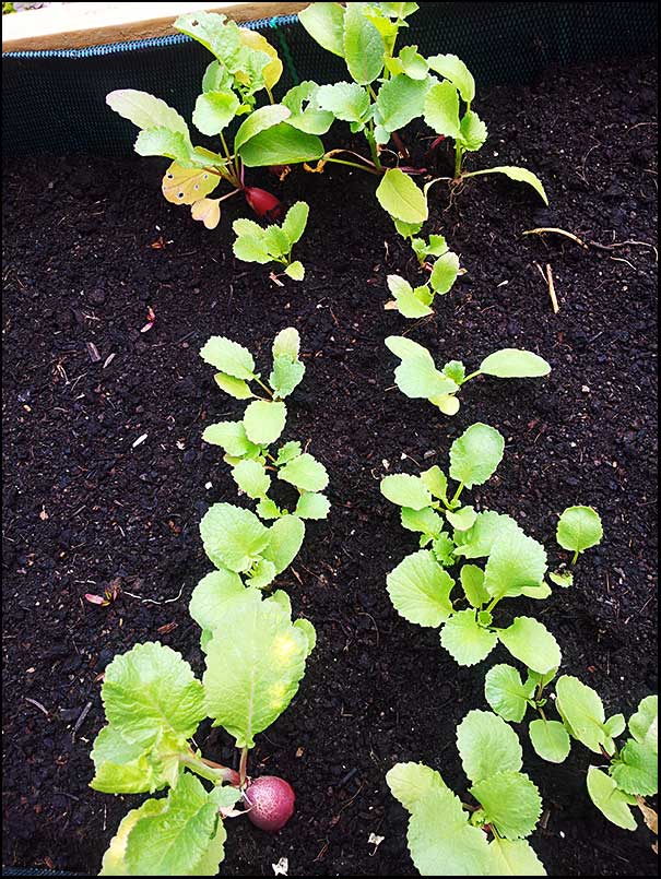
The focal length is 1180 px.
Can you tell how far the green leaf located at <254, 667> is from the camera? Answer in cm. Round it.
50 cm
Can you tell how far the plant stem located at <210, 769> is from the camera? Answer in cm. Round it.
51 cm
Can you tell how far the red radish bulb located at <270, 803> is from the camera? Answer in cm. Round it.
53 cm
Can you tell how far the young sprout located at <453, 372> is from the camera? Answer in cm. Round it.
59 cm
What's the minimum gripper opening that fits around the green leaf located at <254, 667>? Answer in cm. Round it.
4 cm
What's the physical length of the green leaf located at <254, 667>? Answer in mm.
97 mm
